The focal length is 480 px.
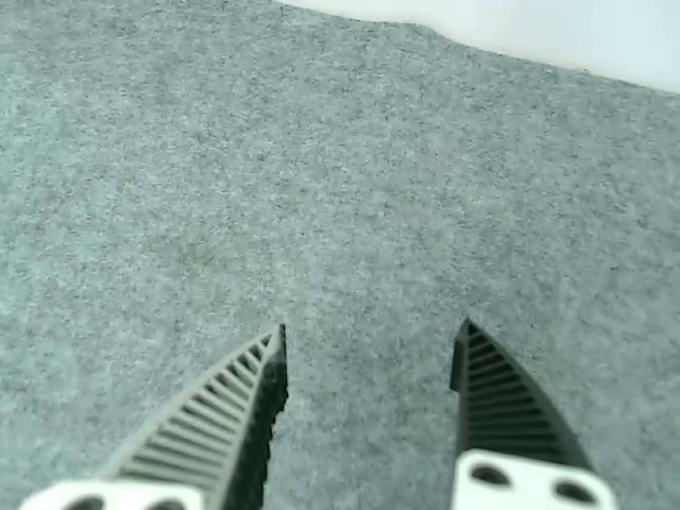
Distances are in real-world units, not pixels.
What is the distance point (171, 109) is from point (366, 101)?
11.1 centimetres

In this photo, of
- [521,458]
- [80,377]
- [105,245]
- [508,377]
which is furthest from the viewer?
[105,245]

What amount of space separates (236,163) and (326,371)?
122 millimetres

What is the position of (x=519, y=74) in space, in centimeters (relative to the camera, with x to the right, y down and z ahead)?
(11.3, -11.3, 30.0)

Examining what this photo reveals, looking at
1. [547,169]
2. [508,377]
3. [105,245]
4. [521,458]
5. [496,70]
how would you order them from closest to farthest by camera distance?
[521,458], [508,377], [105,245], [547,169], [496,70]

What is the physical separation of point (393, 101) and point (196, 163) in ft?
0.39

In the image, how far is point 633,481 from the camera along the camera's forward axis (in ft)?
0.63

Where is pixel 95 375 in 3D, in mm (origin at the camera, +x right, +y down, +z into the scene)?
(-101, 50, 201)

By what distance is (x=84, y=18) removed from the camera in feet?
1.00

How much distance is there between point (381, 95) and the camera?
0.28 meters

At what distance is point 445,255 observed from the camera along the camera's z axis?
23.6cm

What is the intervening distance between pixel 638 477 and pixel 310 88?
0.25 metres

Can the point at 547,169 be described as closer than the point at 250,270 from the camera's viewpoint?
No

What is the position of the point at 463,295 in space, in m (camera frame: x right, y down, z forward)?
(0.060, 0.019, 0.226)

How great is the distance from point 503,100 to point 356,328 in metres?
0.17

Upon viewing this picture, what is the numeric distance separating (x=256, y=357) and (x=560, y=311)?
16.5 cm

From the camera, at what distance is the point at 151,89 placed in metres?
0.28

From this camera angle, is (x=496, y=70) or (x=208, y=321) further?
(x=496, y=70)

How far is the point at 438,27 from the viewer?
0.31 m

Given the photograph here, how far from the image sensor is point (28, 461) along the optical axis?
18.4 centimetres

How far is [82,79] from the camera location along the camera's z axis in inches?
11.00

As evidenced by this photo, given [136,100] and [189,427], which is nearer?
[189,427]

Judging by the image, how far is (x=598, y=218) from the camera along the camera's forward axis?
251mm
